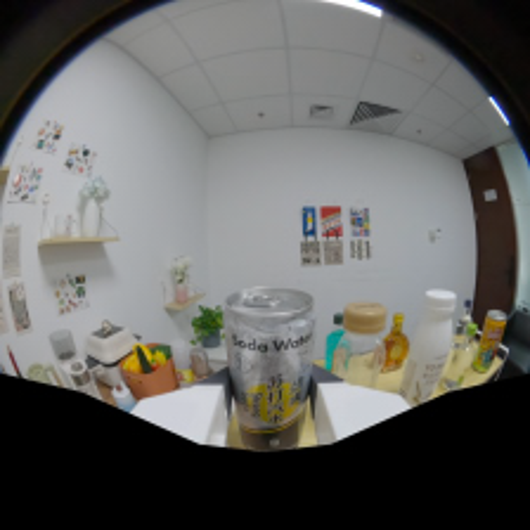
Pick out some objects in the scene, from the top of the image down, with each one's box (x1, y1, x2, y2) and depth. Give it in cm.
- clear jar with lid: [331, 303, 388, 388], 14.9 cm
- green potted plant: [192, 305, 222, 348], 133.6 cm
- teal bottle: [324, 312, 345, 371], 27.0 cm
- amber glass bottle: [381, 312, 409, 371], 24.9 cm
- brown fruit basket: [121, 357, 180, 400], 57.7 cm
- white plastic bottle: [111, 381, 137, 412], 42.2 cm

